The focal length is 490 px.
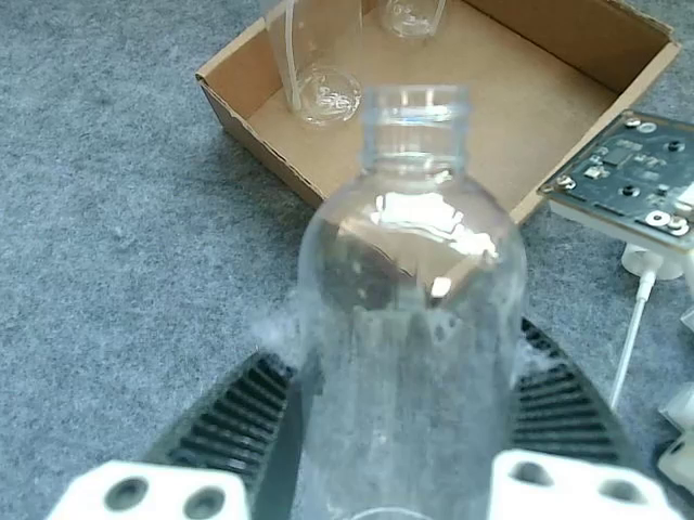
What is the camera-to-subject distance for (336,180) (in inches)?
9.51

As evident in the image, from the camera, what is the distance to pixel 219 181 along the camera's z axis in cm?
25.0

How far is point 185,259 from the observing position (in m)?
0.237

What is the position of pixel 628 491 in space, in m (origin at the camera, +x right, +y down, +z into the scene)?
(0.042, 0.035, 0.073)

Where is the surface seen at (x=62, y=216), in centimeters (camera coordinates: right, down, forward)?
(-14.5, -2.2, 25.1)

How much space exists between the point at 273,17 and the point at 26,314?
0.589ft

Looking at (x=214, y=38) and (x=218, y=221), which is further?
(x=214, y=38)

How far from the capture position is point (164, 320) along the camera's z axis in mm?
227

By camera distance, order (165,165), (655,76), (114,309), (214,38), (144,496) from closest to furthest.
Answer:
(144,496)
(655,76)
(114,309)
(165,165)
(214,38)

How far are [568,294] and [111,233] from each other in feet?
0.718

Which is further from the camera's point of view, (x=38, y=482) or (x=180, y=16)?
(x=180, y=16)

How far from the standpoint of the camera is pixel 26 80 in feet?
0.937

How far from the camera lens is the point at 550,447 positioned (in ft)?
0.286

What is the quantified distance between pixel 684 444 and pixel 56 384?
26.3cm

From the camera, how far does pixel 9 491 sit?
206 mm

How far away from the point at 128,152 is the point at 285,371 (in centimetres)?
19.8

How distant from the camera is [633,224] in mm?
159
